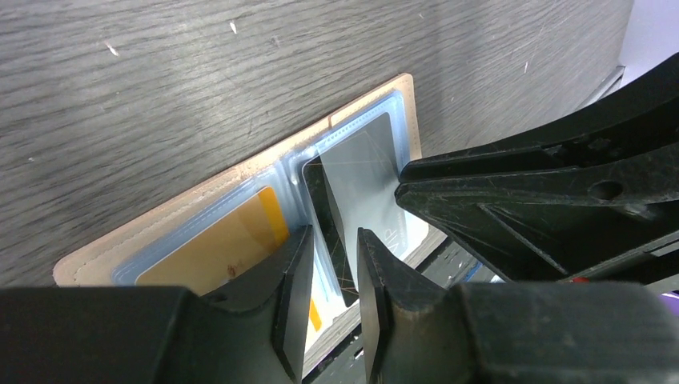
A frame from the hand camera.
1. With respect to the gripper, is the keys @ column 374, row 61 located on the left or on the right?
I don't see any keys in this image.
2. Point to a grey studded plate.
I don't see a grey studded plate.
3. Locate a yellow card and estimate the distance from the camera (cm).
column 216, row 240, 12.2 cm
